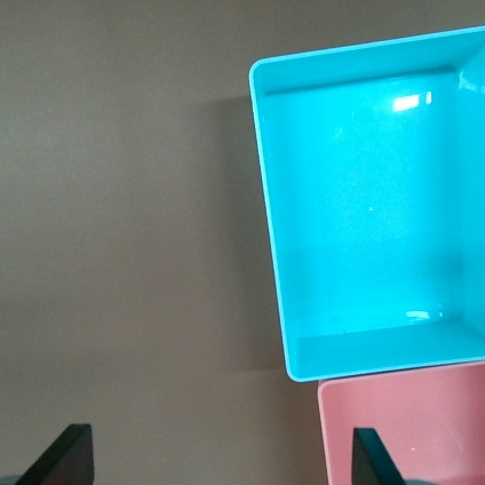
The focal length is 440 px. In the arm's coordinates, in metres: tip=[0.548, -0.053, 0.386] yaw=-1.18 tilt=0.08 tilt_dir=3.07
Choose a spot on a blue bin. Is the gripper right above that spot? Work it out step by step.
Blue bin: at (390, 195)
Where the gripper would land: (254, 265)
Offset right in the picture ≈ 0.163 m
Offset up in the picture ≈ 0.083 m
Picture right, in the arm's axes = (cos(yaw), sin(yaw)) = (cos(-1.18), sin(-1.18)) = (0.381, -0.925)
Picture up, in the arm's axes = (-sin(yaw), cos(yaw)) = (0.925, 0.381)
Move = offset right × picture right + offset up × picture up = 0.163 × (0.381, -0.925) + 0.083 × (0.925, 0.381) = (0.139, -0.119) m
Target = tip + move = (0.548, -0.053) + (0.139, -0.119) = (0.687, -0.172) m
Length of the move = √(0.139² + (-0.119)²) = 0.183 m
Lined up (within 0.02 m)? 0.183 ≥ 0.02, so no
